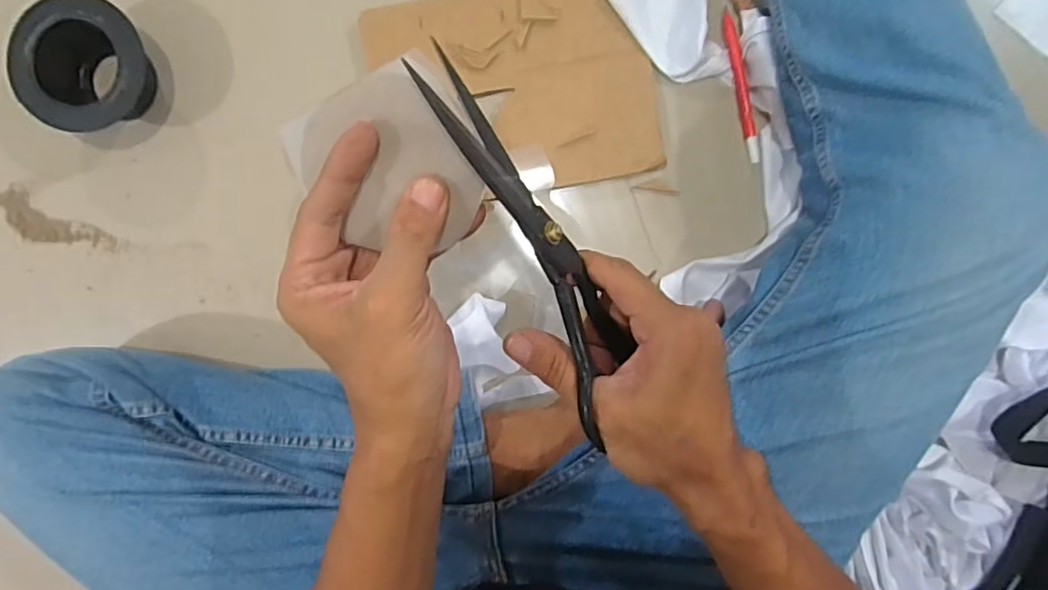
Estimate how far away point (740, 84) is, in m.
0.511
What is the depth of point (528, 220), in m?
0.276
